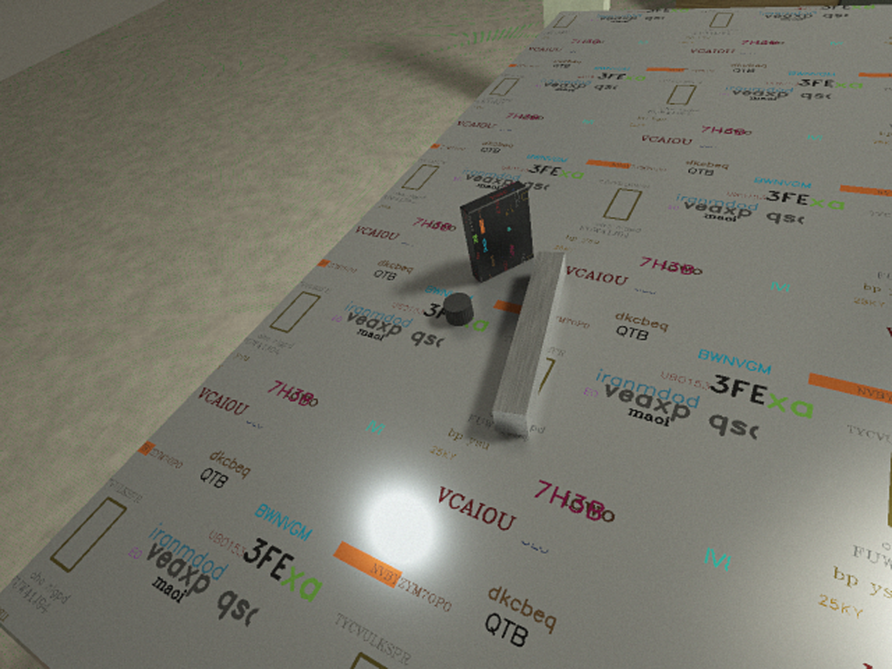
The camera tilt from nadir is 45 deg.
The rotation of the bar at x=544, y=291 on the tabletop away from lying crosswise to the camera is 73 deg.
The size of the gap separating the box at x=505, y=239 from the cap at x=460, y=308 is 2.8 cm.
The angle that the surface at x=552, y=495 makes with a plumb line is 90 deg.
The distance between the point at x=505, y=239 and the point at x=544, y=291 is 6.2 cm.
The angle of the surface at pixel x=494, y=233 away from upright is 0 deg.
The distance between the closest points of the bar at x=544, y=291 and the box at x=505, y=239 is 1.9 cm.
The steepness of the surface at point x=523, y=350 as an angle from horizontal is 0 deg.
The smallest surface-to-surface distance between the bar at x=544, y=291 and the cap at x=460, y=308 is 4.1 cm.
